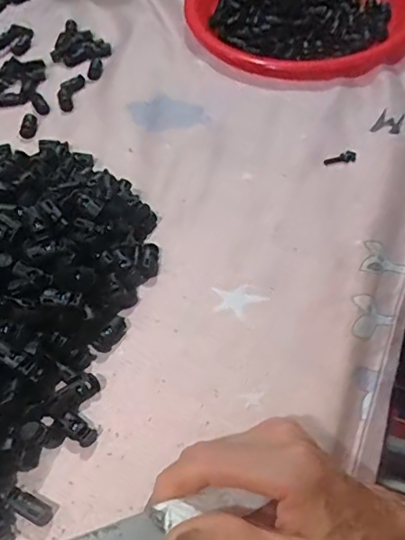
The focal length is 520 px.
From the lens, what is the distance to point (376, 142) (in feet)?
1.626

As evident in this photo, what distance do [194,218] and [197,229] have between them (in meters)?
0.013

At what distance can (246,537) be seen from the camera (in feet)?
0.720

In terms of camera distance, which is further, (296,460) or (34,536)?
(34,536)

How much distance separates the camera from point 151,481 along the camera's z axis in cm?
29.6

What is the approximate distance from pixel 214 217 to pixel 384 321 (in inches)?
6.18

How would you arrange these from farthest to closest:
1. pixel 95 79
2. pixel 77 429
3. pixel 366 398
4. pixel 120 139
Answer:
pixel 95 79
pixel 120 139
pixel 366 398
pixel 77 429

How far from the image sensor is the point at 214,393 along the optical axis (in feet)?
1.091

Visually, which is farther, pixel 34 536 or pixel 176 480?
pixel 34 536

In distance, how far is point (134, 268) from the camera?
38.6cm

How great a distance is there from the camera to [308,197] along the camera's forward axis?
44.8 cm

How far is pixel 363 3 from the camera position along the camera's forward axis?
66.1 centimetres

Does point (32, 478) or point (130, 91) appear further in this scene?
point (130, 91)

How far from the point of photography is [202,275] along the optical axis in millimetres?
398

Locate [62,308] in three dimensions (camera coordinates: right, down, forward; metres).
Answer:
(-0.093, 0.026, 0.342)

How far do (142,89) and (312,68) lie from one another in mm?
175

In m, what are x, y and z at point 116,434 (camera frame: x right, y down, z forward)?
(-0.053, 0.102, 0.313)

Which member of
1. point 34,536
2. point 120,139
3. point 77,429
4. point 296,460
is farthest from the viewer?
point 120,139

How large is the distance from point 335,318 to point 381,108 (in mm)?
268

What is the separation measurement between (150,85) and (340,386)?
1.243 ft

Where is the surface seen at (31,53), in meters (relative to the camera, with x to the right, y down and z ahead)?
(-0.194, -0.242, 0.608)

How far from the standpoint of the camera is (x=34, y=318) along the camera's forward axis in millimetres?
332

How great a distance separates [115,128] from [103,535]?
0.401 metres
